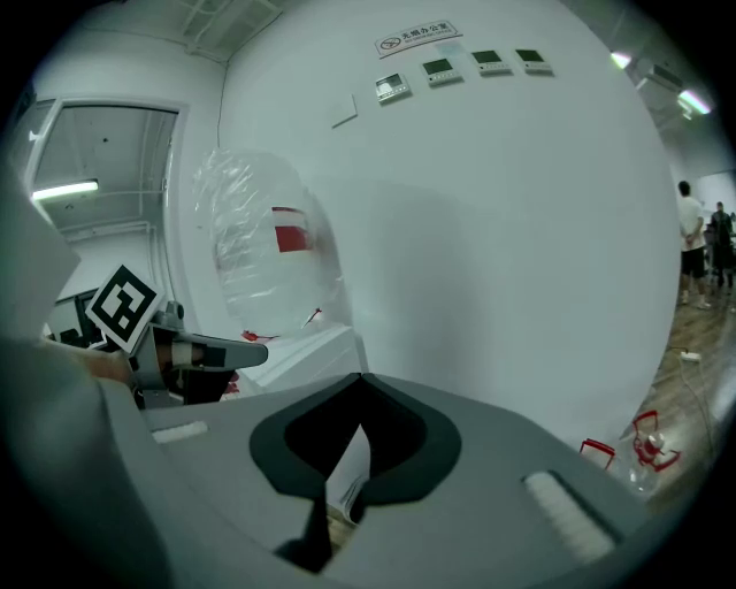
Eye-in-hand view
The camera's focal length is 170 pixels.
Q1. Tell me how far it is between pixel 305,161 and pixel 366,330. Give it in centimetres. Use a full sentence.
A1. The vector from pixel 305,161 to pixel 366,330 has a length of 53.9cm.

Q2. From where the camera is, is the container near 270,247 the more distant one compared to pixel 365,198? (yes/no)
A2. No

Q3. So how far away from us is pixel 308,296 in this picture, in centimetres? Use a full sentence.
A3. The camera is separated from pixel 308,296 by 39.9cm.

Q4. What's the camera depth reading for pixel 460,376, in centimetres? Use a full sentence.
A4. From the look of it, pixel 460,376 is 38.6cm from the camera.

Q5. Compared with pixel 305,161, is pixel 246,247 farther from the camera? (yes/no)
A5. No

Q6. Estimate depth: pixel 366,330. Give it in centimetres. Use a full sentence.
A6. From where the picture was taken, pixel 366,330 is about 48.5cm away.

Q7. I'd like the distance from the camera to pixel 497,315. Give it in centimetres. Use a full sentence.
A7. Seen from the camera, pixel 497,315 lies at a depth of 31.8cm.

